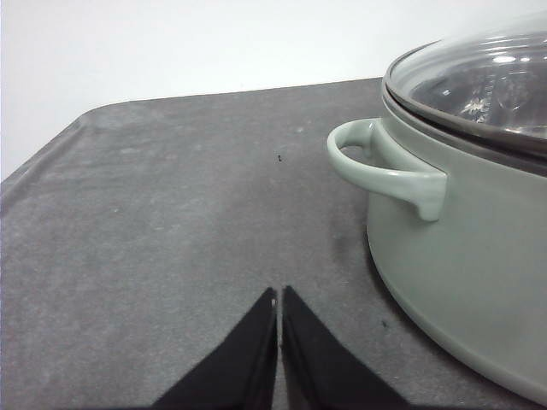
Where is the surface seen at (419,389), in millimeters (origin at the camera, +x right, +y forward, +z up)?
(79, 222, -105)

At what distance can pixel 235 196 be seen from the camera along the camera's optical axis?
421 millimetres

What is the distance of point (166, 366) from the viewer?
25.3cm

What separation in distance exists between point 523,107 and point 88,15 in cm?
66.3

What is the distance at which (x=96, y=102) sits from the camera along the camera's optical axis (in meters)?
0.73

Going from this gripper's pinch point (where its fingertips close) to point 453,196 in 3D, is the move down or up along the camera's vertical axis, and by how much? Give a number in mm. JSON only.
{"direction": "up", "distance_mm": 33}

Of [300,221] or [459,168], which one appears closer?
[459,168]

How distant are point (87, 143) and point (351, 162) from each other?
53.0 centimetres

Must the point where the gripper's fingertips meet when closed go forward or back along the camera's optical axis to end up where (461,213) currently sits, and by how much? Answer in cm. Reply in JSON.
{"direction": "forward", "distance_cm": 4.6}

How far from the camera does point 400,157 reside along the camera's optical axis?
0.620ft

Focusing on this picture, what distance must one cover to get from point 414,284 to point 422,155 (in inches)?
3.03

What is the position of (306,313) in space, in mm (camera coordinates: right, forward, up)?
(7, 101, -28)

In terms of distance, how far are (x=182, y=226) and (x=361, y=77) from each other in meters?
0.49

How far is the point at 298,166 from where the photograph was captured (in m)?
0.46

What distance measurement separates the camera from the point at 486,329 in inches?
7.25

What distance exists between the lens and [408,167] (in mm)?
183

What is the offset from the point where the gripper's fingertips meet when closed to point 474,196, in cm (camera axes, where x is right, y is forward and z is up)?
(8.0, 3.8, 3.3)

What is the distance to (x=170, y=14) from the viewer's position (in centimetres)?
65.4

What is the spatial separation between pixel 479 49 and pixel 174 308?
0.30 metres

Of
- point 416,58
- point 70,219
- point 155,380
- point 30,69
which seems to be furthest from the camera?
point 30,69

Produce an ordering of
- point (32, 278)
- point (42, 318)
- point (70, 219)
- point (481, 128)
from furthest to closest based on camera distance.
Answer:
point (70, 219), point (32, 278), point (42, 318), point (481, 128)

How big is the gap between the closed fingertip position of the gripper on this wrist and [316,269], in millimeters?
194

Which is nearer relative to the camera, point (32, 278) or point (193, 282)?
point (193, 282)

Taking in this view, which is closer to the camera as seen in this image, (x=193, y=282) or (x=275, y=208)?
(x=193, y=282)

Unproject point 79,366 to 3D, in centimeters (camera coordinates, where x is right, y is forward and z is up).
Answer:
(-13.4, 25.9, -10.7)

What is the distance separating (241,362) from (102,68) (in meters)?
0.74

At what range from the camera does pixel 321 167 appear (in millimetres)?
456
